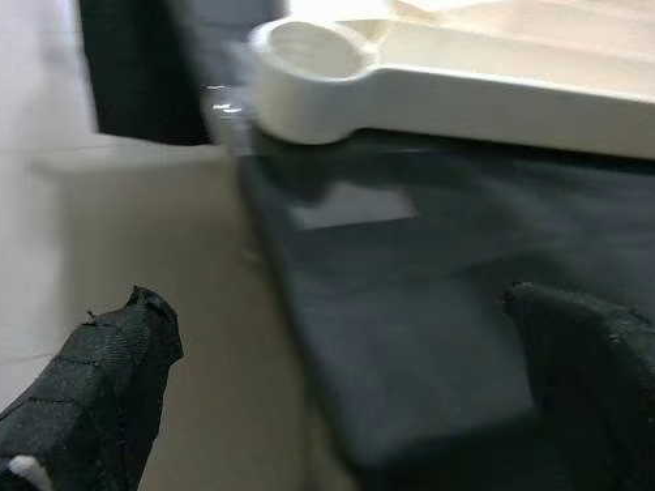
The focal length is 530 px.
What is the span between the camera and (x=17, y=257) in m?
0.903

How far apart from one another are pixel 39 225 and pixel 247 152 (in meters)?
0.848

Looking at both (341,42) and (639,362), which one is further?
(341,42)

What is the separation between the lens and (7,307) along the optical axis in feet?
2.821

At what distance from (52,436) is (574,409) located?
7.4 cm

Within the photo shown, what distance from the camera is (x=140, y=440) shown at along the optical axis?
8.1 cm

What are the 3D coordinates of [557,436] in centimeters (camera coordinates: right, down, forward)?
(3.7, 3.1, 8.7)

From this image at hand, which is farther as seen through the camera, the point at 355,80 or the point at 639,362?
the point at 355,80

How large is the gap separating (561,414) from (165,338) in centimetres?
6.8

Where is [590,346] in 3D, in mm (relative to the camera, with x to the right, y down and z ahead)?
(39, 15, 80)

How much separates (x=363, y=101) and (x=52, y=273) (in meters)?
0.835

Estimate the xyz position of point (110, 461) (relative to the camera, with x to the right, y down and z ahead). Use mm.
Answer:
(-30, 30, 71)

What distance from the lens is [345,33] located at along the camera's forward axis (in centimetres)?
24.6

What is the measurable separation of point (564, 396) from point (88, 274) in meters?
0.938

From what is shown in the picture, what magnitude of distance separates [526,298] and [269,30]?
0.181 m

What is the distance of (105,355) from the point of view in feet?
0.242

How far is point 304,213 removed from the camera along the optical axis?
220 mm

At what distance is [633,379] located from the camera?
0.233 ft

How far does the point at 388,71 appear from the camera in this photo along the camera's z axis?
0.754 ft

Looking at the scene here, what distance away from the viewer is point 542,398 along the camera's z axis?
3.63 inches
